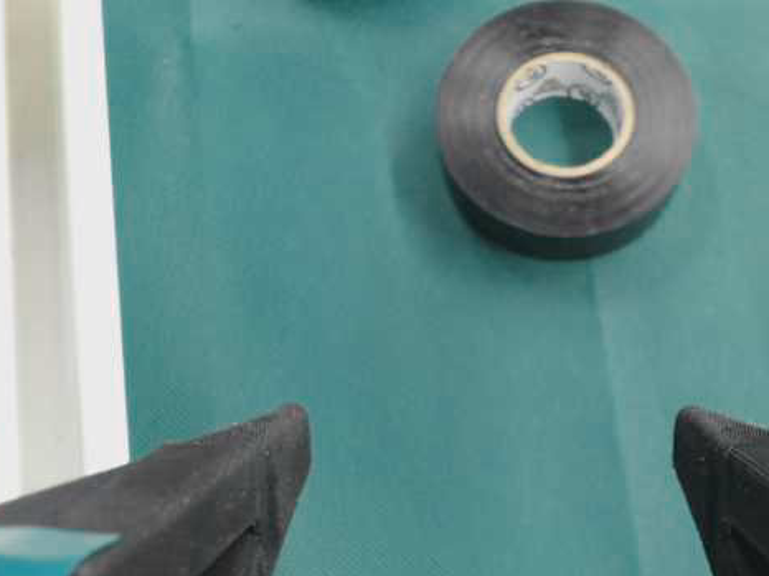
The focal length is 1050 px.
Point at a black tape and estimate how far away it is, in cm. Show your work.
Location: (537, 213)
Opposite edges: (439, 129), (695, 129)
Size in pixels = 695 − 439 = 256 px
Physical size ≈ 6.9 cm
Distance from the camera = focal length × physical size ÷ size in pixels = 1050 × 6.9 ÷ 256 = 28.3 cm
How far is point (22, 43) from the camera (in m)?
0.31
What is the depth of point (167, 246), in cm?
29.4
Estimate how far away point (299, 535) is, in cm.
27.3
